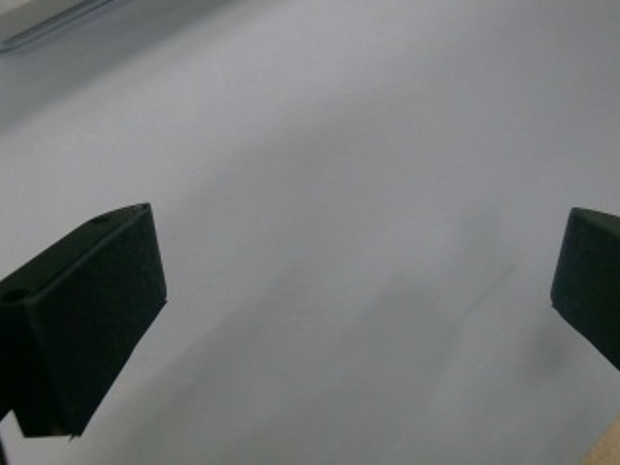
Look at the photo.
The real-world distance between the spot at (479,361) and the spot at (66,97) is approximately 18 centimeters.
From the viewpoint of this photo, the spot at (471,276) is 13 centimeters away.
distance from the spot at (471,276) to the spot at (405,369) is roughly 4 centimeters
